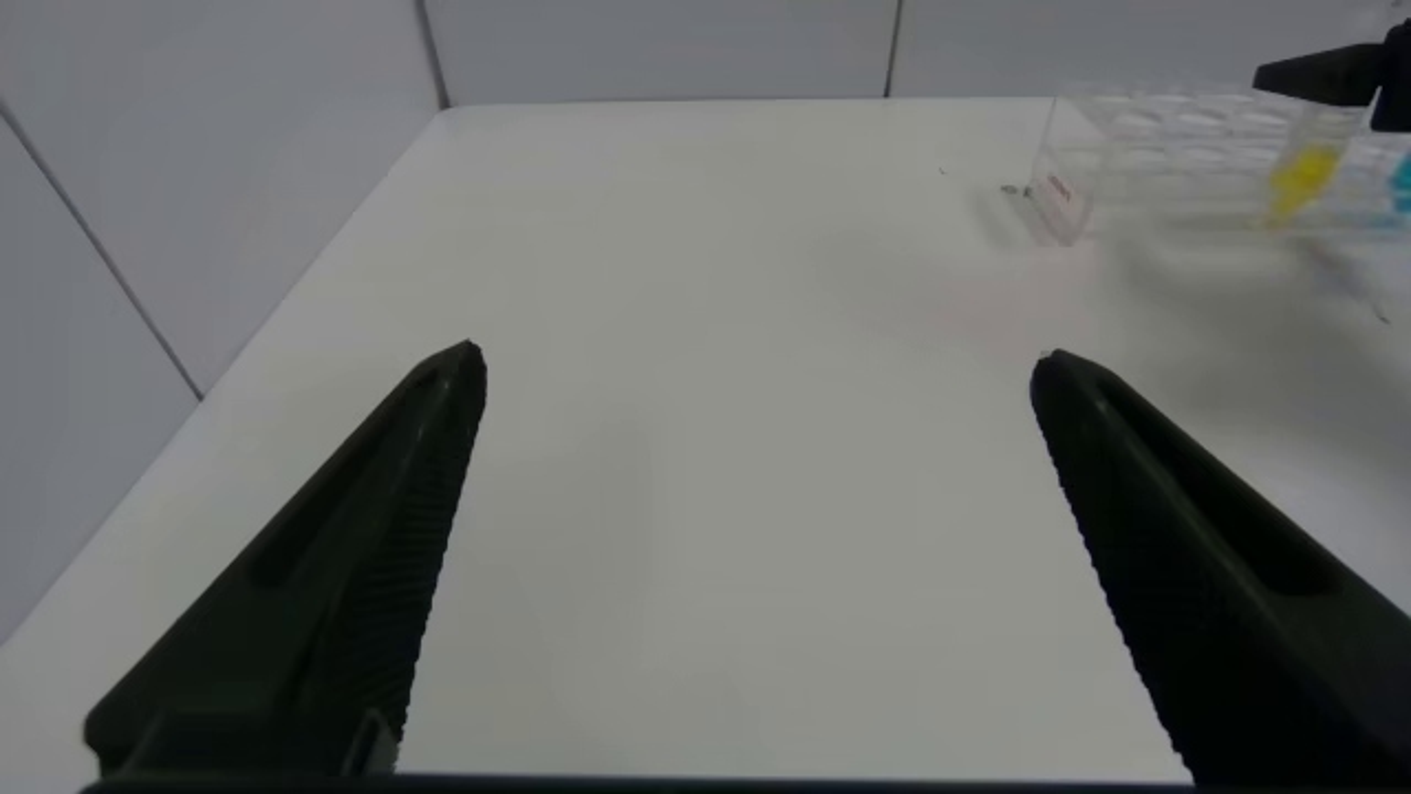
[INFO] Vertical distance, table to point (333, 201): 0.019 metres
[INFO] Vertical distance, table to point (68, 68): 0.150 metres
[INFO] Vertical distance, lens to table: 0.240 metres
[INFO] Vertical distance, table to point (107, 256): 0.085 metres
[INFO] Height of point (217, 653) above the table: 0.180 metres
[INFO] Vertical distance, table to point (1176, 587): 0.167 metres
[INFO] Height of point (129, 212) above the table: 0.093 metres
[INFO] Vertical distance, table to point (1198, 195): 0.020 metres
